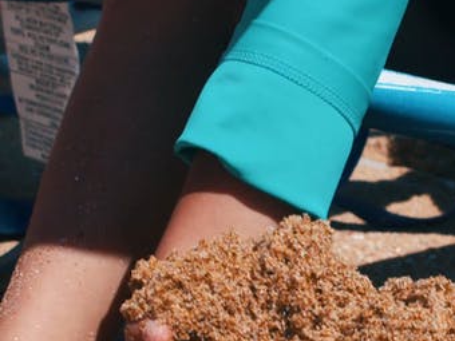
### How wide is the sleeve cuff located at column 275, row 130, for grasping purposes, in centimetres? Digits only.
7.3

